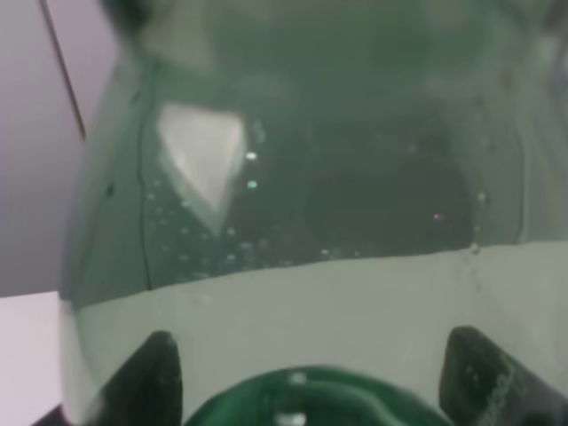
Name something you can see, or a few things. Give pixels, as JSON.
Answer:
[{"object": "bottle", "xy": [311, 177]}]

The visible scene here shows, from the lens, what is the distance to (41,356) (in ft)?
0.82
